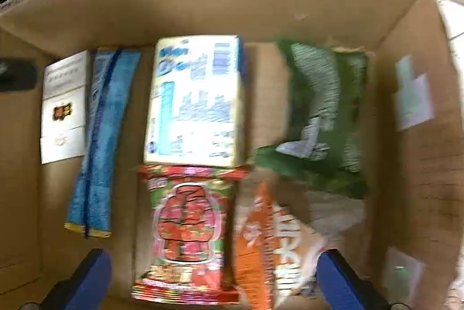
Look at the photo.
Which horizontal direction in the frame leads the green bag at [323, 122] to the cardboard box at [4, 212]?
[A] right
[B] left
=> B
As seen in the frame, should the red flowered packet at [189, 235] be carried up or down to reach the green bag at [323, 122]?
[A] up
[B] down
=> A
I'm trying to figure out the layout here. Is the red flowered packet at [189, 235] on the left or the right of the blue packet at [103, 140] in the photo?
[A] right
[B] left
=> A
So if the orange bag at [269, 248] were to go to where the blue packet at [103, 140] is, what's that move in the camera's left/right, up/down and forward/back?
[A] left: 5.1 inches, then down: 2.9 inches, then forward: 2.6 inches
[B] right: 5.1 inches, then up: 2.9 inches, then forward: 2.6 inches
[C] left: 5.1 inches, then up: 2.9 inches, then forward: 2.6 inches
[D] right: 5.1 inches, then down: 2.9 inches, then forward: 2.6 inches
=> C
